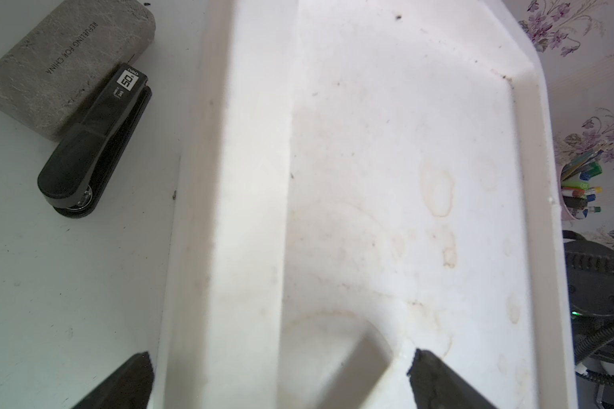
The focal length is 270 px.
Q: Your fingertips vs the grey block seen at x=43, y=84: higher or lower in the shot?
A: lower
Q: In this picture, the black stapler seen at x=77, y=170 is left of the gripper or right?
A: left
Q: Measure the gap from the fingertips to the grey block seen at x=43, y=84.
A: approximately 308 millimetres
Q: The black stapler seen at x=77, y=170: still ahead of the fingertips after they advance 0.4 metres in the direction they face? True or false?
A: false
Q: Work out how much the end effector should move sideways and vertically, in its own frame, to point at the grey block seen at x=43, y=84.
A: left: 217 millimetres, up: 78 millimetres
